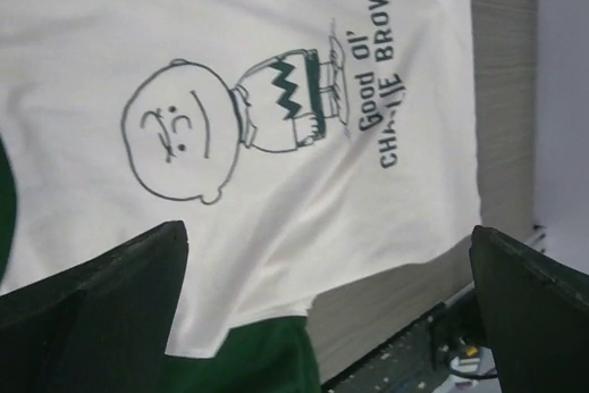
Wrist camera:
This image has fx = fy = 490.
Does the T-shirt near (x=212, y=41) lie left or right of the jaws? The answer is left.
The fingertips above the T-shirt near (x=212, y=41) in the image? No.
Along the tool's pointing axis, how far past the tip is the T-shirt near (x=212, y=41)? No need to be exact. 21 cm.
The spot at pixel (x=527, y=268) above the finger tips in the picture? No.
